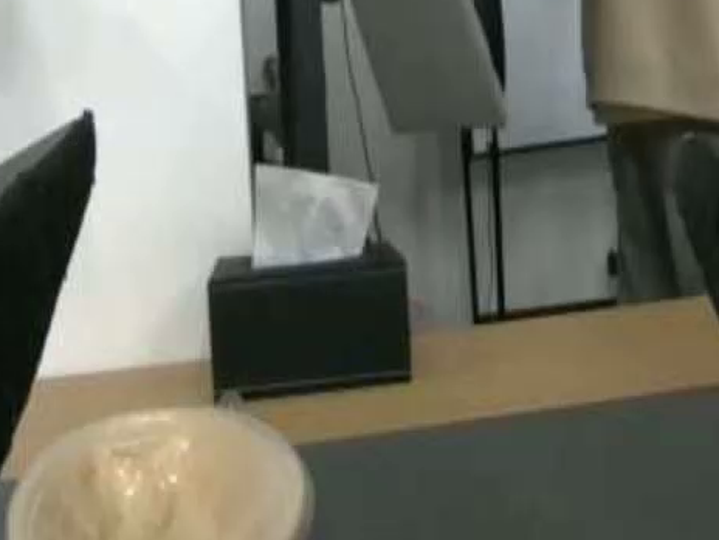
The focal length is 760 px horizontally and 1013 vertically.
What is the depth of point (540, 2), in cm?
289.5
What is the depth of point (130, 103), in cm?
89.4
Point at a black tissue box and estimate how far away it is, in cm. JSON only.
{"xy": [302, 328], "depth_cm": 74.0}
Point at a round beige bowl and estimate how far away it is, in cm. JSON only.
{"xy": [157, 526], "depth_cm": 45.8}
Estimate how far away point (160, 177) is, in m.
0.90
